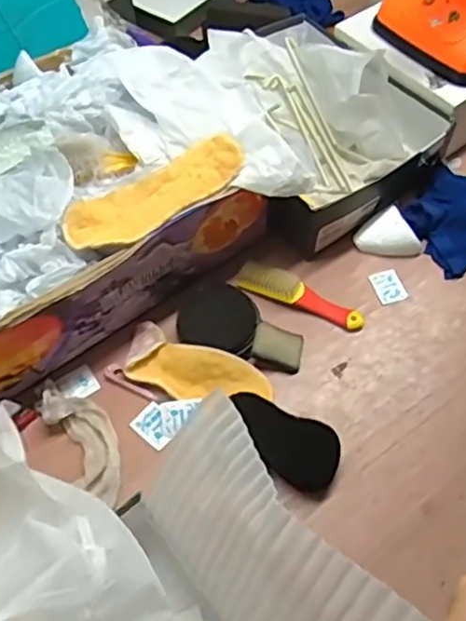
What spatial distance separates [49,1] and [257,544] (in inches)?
25.69

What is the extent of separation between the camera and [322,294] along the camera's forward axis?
79.5 centimetres

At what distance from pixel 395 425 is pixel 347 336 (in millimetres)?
123

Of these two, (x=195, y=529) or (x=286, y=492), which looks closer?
(x=195, y=529)

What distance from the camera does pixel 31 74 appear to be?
0.780 meters

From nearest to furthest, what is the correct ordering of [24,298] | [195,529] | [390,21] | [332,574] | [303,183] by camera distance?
[332,574] → [195,529] → [24,298] → [303,183] → [390,21]

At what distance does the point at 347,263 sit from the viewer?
80.7 cm

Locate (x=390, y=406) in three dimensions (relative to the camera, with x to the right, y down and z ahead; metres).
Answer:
(0.170, 0.103, 0.706)

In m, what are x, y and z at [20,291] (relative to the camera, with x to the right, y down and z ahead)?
(-0.202, -0.019, 0.645)

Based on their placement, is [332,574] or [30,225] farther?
[30,225]

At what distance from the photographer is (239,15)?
92.0 centimetres

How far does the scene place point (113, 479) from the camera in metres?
0.675

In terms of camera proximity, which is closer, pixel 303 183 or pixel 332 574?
pixel 332 574

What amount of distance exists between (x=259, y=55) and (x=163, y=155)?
289 millimetres

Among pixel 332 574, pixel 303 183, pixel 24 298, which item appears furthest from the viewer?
pixel 303 183

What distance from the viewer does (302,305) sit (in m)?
0.770

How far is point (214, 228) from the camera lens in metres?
0.736

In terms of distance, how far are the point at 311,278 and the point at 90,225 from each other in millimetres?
279

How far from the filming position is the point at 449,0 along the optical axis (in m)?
0.799

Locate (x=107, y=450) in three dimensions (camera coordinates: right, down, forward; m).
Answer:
(-0.123, 0.138, 0.679)

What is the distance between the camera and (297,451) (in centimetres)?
67.2

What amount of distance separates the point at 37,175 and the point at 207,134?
0.182m

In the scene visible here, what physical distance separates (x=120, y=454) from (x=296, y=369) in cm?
20.7
